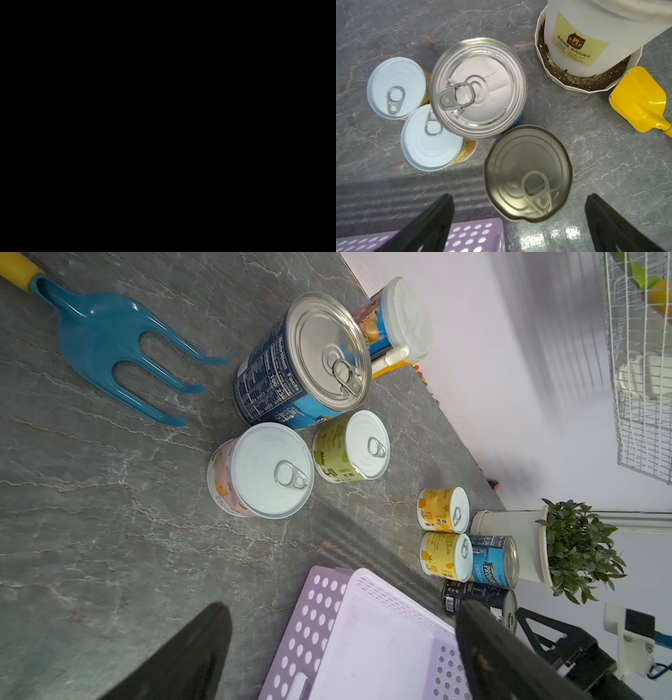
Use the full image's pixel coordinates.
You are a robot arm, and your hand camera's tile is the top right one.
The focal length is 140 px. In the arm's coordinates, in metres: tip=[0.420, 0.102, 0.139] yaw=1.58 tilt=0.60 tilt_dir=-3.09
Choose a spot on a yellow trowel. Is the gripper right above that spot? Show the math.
Yellow trowel: at (638, 100)
Spot straight below the gripper: (519, 193)
Offset right in the picture: about 0.178 m
Offset up in the picture: about 0.099 m
Picture right, in the arm's axes = (cos(yaw), sin(yaw)) = (cos(1.58), sin(1.58)) = (-0.009, 1.000)
Picture up, in the arm's axes = (-sin(yaw), cos(yaw)) = (-1.000, -0.009)
Move = offset right * picture right + offset up * picture up = 0.178 * (-0.009, 1.000) + 0.099 * (-1.000, -0.009) = (-0.101, 0.177) m
New position = tip + move = (0.420, 0.102) + (-0.101, 0.177) = (0.319, 0.279) m
Distance to move = sqrt((-0.101)^2 + 0.177^2) = 0.204 m
Lined up (within 0.02 m)? 0.204 >= 0.02, so no
